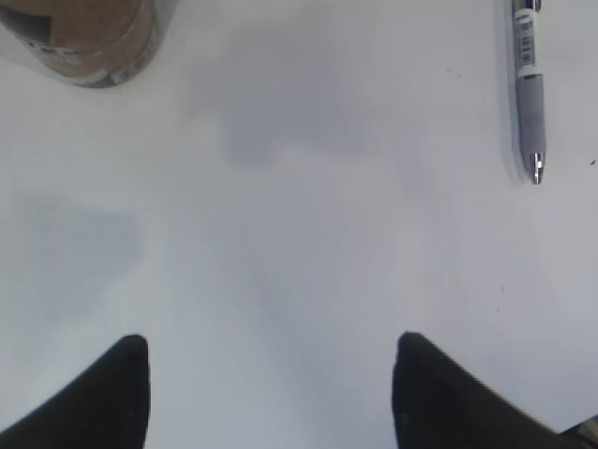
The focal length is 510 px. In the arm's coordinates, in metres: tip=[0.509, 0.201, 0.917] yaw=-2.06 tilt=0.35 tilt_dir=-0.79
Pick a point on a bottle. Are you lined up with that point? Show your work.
Bottle: at (98, 42)
Going straight down, the gripper lands at: (238, 287)
Gap right in the picture ≈ -0.055 m
Gap up in the picture ≈ 0.100 m
Picture right, in the arm's axes = (cos(yaw), sin(yaw)) = (cos(-2.06), sin(-2.06)) = (-0.470, -0.883)
Picture up, in the arm's axes = (-sin(yaw), cos(yaw)) = (0.883, -0.470)
Move = gap right × picture right + gap up × picture up = -0.055 × (-0.470, -0.883) + 0.100 × (0.883, -0.470) = (0.114, 0.002) m
New position = tip + move = (0.509, 0.201) + (0.114, 0.002) = (0.623, 0.203) m
Length of the move = √(0.114² + 0.002²) = 0.114 m
Lined up (within 0.02 m)? 0.114 ≥ 0.02, so no
